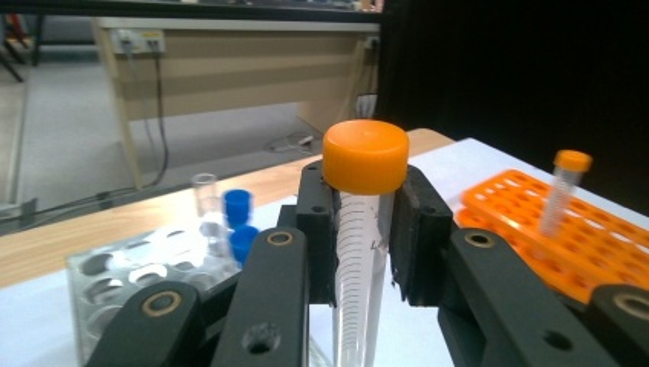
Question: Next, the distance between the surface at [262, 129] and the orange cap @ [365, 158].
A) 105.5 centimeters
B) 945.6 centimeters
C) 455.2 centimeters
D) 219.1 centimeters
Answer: D)

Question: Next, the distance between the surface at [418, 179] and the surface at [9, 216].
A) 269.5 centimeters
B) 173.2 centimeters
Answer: B)

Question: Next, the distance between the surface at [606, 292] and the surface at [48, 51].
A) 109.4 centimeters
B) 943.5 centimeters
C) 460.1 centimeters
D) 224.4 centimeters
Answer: C)

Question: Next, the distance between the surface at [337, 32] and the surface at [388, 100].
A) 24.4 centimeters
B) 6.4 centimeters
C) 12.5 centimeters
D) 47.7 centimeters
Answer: D)

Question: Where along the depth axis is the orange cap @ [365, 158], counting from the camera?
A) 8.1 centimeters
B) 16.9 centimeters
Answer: A)

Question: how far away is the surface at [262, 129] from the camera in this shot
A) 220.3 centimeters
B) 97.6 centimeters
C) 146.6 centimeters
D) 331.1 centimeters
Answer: A)

